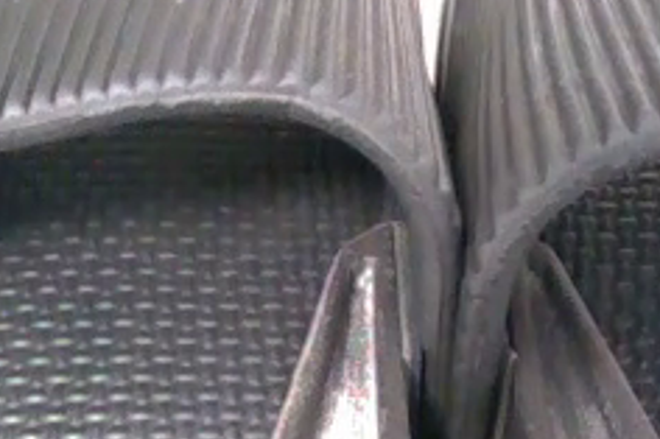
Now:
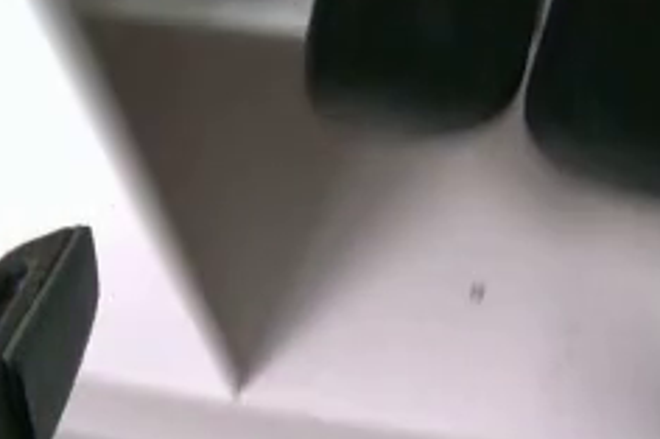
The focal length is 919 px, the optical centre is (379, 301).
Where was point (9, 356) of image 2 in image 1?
on the gripper
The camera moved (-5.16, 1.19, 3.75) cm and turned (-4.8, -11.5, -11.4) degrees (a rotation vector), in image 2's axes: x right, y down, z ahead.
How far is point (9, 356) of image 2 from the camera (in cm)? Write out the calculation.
Match in image 1: it moves with the camera, so can't triangulate
Estimated depth ≈ 9.7 cm
